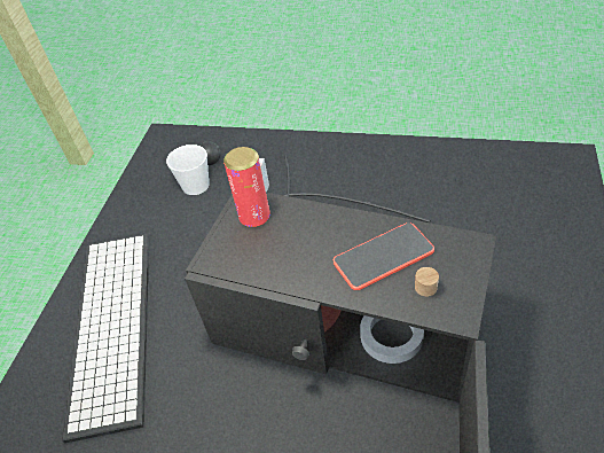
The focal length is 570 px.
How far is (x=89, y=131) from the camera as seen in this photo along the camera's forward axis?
8.510ft

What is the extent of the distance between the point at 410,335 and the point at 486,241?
22.8cm

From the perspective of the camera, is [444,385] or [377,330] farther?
[377,330]

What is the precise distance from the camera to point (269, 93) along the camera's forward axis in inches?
104.76

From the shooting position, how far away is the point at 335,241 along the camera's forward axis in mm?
912

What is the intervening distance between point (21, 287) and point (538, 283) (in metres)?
1.717

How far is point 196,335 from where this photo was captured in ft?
3.458

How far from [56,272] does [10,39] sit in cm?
82.2

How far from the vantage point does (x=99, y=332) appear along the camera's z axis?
3.493 ft

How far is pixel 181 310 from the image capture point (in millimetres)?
1097

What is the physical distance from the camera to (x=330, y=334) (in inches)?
40.01

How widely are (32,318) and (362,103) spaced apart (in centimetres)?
157.6

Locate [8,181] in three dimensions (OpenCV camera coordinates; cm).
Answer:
(-122.0, -18.5, 240.7)

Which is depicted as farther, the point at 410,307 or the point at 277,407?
the point at 277,407

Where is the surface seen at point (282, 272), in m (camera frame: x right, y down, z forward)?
(-0.030, 0.071, 0.880)

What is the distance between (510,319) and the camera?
3.307ft

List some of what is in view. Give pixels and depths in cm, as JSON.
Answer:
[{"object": "can", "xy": [248, 186], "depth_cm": 87.9}, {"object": "cylinder", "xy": [426, 281], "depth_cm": 80.6}, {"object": "phone", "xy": [383, 256], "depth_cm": 87.0}]
